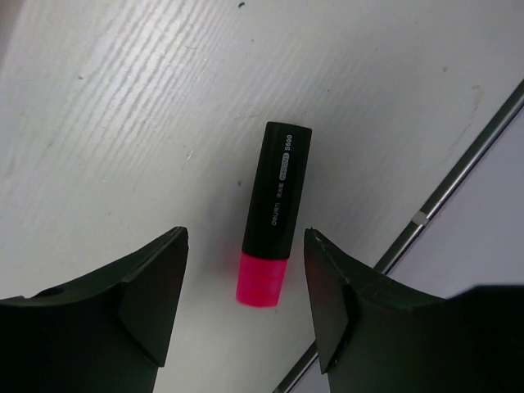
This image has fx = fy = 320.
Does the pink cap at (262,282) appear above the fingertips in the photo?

no

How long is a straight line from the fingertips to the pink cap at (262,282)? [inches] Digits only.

1.7

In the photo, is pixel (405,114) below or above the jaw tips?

above

